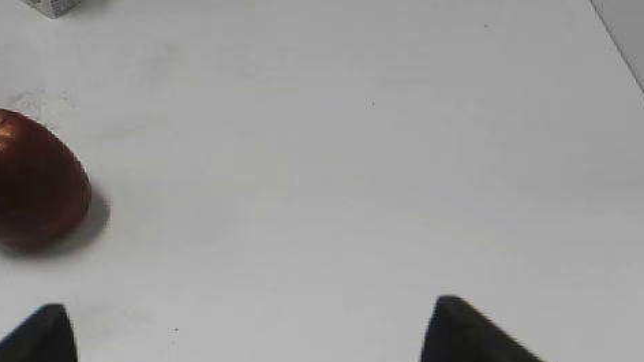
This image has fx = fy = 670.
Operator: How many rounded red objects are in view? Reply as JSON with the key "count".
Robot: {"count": 1}
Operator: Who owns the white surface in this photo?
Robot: Can't tell from the photo
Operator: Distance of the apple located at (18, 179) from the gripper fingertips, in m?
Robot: Measured from the fingertips, the apple located at (18, 179) is 0.279 m away.
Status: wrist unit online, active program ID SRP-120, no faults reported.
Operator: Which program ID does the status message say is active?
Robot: SRP-120
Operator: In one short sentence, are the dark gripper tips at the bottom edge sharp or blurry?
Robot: The dark gripper tips look blurry.
